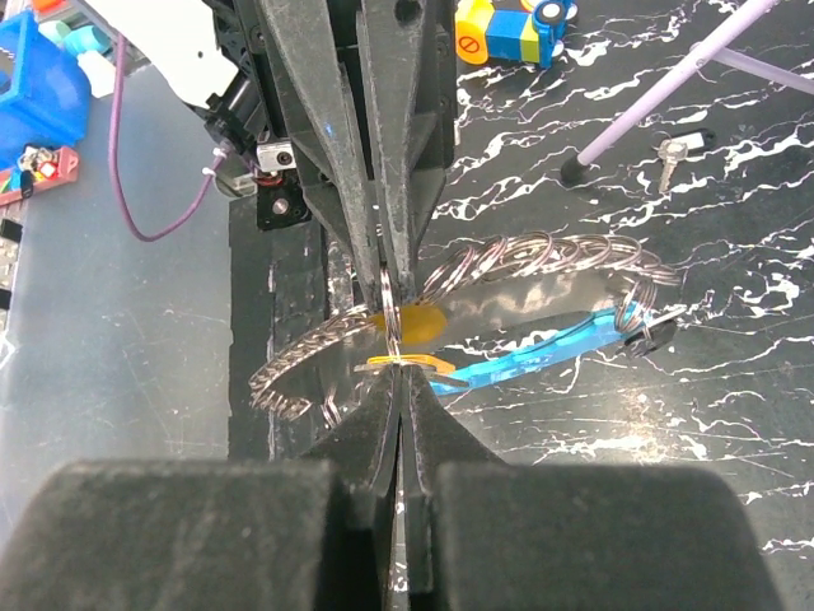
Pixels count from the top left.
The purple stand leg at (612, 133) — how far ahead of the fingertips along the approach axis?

Approx. 310 mm.

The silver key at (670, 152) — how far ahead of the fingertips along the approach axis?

Approx. 335 mm.

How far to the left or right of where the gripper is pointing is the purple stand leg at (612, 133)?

176 mm right.

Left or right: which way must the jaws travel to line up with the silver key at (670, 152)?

Right.

